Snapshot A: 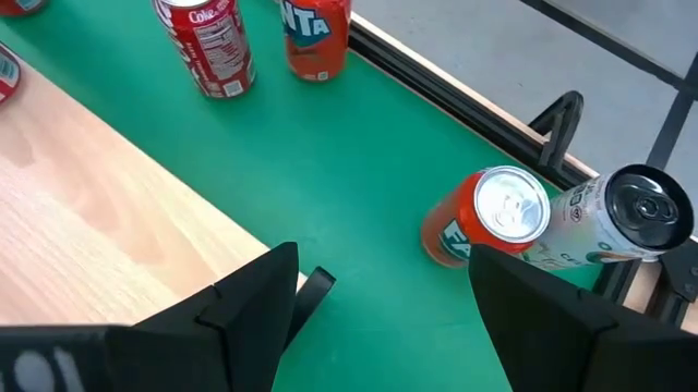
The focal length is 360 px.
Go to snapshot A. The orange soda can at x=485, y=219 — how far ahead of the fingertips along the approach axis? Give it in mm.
About 122 millimeters.
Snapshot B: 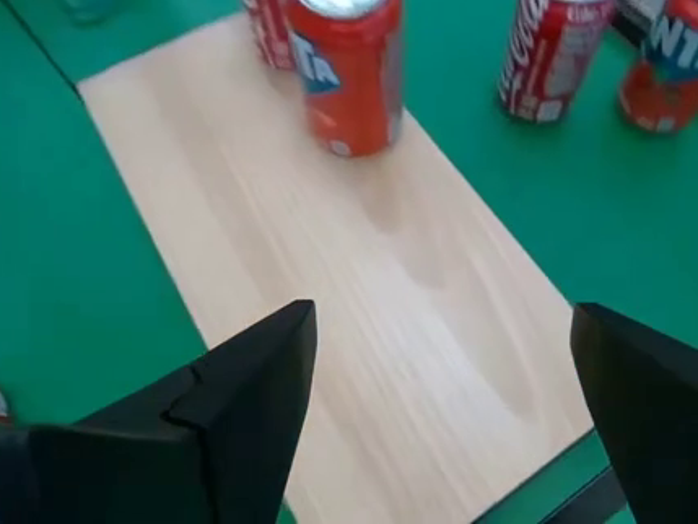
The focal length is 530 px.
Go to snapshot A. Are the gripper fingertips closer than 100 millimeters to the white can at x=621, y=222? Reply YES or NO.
NO.
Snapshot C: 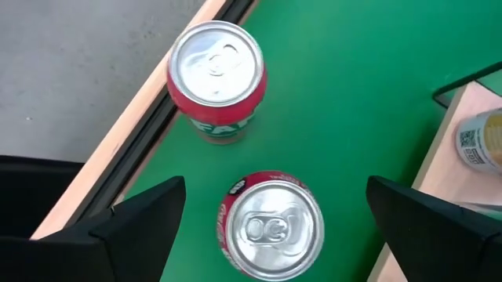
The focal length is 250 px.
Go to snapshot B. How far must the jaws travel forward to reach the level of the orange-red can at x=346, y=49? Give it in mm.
197 millimeters from the fingertips.
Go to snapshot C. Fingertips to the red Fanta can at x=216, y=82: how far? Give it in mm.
71 millimeters away.
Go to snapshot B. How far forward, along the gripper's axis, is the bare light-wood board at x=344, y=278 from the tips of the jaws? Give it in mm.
207 millimeters in the pointing direction.
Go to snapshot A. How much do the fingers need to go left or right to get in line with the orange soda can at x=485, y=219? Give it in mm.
Should be 78 millimeters right.
